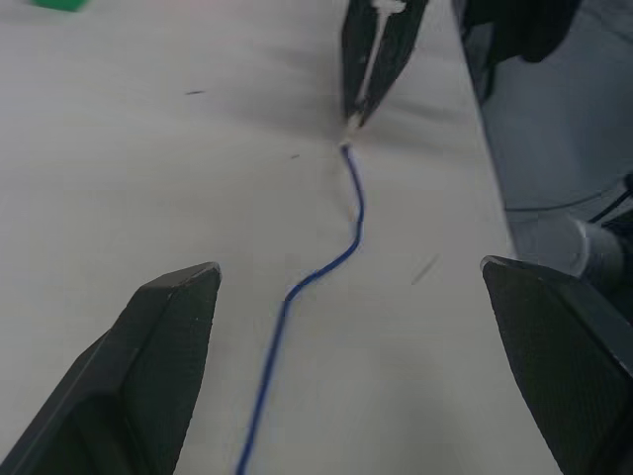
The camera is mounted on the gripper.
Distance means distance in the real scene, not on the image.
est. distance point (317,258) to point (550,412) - 3.8 inches
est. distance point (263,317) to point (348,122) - 4.3 inches
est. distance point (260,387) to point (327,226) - 2.8 inches
